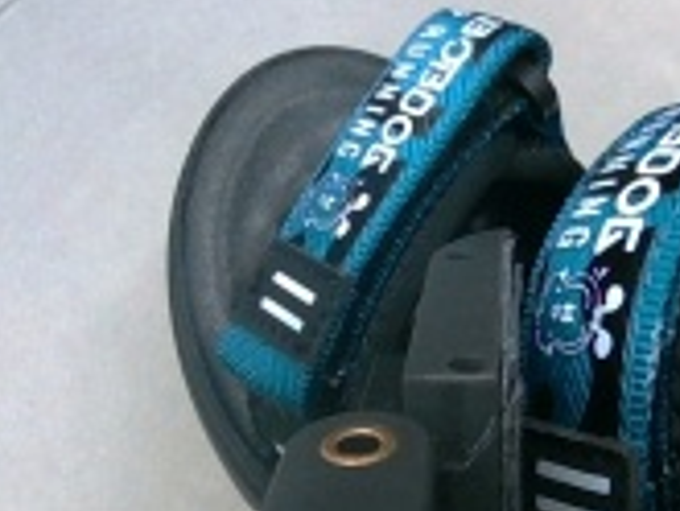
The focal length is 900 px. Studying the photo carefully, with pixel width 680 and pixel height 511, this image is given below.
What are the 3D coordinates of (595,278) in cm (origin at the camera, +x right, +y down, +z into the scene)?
(2.7, 0.2, 9.3)

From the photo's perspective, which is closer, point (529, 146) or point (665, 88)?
point (529, 146)

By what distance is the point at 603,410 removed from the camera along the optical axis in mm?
90

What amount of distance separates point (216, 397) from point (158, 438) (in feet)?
0.177

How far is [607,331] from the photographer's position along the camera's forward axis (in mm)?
91

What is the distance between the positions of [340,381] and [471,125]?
4.2 cm

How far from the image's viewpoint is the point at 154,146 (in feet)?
0.841

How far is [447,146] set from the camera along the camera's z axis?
0.129 m

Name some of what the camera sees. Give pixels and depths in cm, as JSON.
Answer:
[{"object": "held sandal", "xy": [636, 348], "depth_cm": 8.8}]

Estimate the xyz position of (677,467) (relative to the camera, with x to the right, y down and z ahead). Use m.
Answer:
(0.036, 0.022, 0.089)

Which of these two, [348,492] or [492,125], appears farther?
[492,125]

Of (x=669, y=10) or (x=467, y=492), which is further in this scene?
(x=669, y=10)

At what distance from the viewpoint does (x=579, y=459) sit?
91mm

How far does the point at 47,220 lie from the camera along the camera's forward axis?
25.5 centimetres

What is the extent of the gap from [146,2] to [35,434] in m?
0.124

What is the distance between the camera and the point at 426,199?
0.426 feet

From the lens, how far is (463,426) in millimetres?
83

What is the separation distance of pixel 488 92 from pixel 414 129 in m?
0.014
